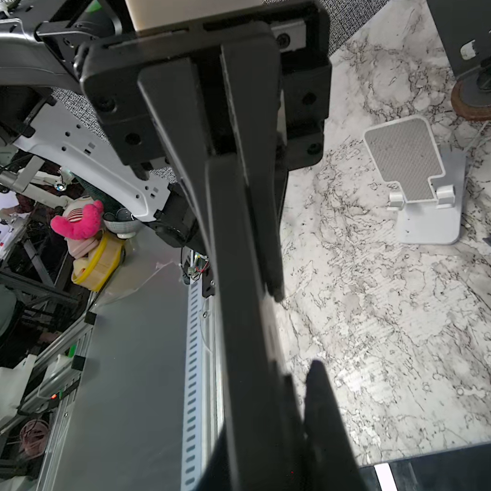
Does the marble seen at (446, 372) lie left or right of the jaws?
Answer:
Right.
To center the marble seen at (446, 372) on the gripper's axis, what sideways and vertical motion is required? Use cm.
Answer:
15.7 centimetres to the right and 16.2 centimetres down.
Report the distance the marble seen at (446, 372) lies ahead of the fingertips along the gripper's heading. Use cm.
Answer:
12.3 centimetres.
